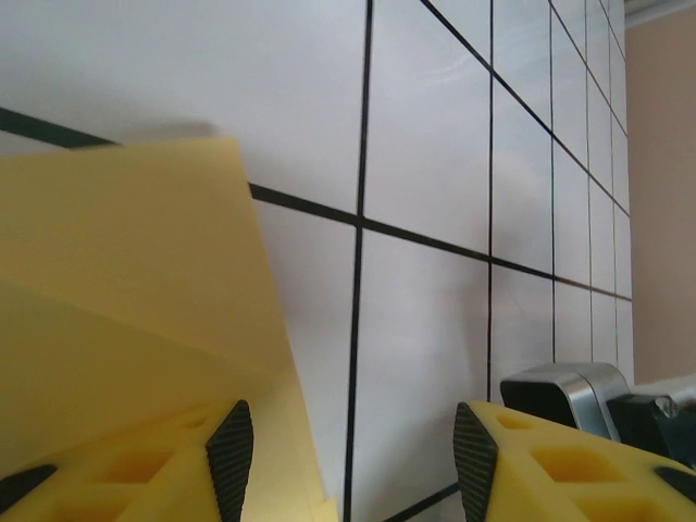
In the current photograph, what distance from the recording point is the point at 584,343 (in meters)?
0.338

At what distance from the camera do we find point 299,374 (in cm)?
11.9

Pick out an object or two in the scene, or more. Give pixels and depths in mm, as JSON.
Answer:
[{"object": "white gridded desk", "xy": [435, 163], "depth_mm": 178}]

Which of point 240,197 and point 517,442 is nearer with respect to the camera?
point 517,442

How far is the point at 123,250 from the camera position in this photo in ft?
0.278

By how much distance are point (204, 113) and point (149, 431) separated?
0.070 meters

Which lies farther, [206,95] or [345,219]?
[345,219]

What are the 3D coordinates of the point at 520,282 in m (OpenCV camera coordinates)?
(0.098, 0.010, 0.242)

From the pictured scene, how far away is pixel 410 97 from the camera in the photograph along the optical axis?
166 millimetres

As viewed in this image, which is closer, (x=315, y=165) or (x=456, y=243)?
(x=315, y=165)

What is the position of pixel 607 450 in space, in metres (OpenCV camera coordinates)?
(0.042, 0.030, 0.068)

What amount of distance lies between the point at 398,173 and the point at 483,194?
72 mm

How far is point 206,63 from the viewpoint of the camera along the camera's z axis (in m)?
0.101

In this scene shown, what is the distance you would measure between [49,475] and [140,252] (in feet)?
0.136

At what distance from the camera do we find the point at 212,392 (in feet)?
0.320

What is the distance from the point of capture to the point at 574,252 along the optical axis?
328mm

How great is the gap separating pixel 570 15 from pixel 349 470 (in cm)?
38.9

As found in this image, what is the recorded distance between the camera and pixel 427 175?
0.173 metres
